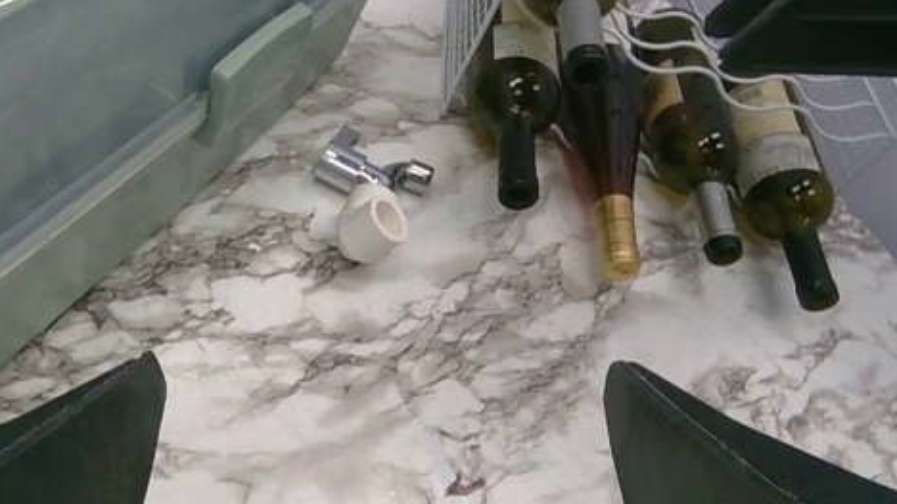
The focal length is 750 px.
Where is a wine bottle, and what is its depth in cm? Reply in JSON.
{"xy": [514, 87], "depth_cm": 57.6}
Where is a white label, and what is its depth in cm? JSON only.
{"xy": [518, 39], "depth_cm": 59.2}
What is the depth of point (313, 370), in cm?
44.9
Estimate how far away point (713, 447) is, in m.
0.098
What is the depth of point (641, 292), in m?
0.595
